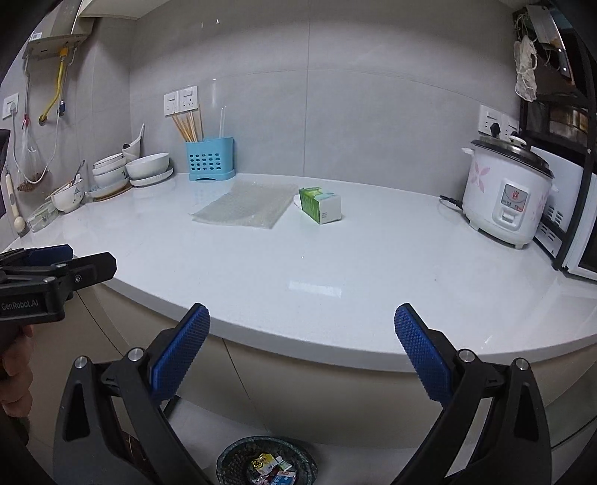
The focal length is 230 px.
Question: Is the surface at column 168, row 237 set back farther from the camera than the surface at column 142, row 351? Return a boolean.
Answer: True

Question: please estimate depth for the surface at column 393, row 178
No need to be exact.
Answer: Roughly 628 millimetres.

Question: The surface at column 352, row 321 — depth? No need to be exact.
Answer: Roughly 233 millimetres.

